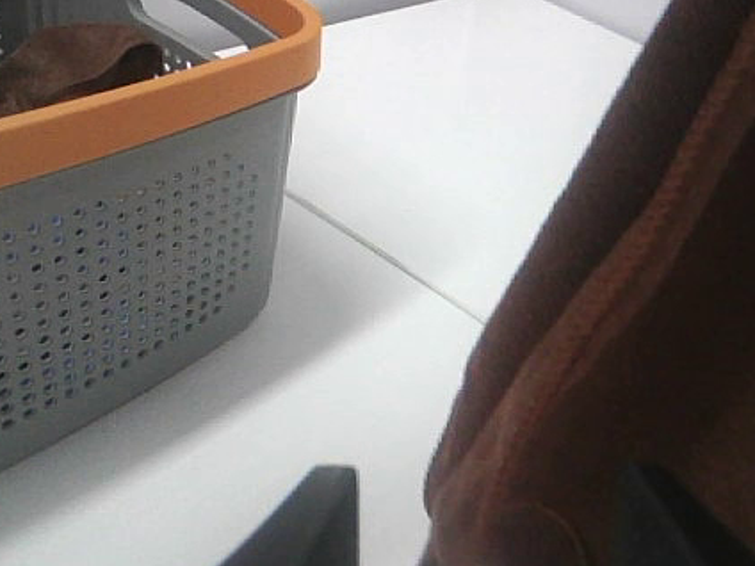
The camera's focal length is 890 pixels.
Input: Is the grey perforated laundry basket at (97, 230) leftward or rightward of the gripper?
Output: left
